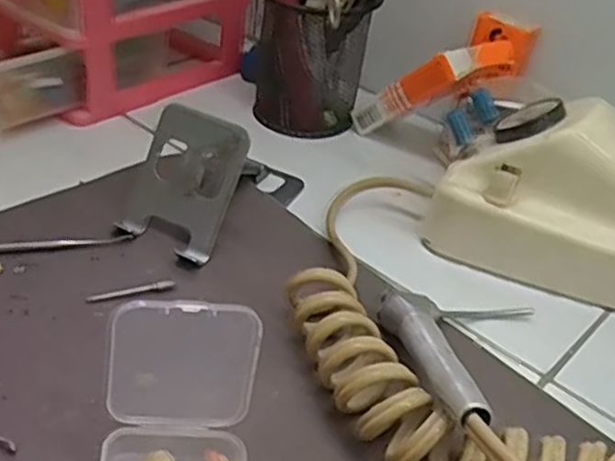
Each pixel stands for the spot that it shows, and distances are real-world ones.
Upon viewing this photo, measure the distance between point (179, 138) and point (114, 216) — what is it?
6.3cm

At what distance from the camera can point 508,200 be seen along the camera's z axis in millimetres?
397

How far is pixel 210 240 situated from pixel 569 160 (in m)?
0.20

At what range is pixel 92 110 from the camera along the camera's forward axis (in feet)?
1.60

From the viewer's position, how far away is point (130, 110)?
20.31 inches

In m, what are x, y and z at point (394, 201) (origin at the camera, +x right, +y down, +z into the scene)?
(0.058, -0.020, 0.474)

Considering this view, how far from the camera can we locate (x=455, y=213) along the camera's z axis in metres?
0.40

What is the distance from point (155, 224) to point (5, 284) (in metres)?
0.09

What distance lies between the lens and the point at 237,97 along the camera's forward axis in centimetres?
55.6

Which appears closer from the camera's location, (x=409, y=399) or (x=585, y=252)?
(x=409, y=399)

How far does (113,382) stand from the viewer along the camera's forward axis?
255 millimetres

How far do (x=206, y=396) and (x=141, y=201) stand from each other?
0.548 feet

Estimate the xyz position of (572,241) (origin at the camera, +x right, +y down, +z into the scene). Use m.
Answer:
(0.141, 0.006, 0.384)

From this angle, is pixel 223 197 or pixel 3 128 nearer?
pixel 223 197

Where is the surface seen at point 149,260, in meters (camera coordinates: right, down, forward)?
(-0.088, 0.017, 0.375)

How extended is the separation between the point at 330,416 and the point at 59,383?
0.404 ft

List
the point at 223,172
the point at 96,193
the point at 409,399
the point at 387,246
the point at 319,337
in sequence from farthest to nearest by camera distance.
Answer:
the point at 387,246 → the point at 96,193 → the point at 223,172 → the point at 319,337 → the point at 409,399

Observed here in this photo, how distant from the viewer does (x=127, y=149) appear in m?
0.45

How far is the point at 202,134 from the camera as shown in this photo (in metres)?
0.38

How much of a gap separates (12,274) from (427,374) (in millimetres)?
218

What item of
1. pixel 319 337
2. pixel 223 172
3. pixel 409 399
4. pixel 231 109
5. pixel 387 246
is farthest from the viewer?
pixel 231 109

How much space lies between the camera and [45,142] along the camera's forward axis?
1.506 ft

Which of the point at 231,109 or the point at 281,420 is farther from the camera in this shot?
the point at 231,109
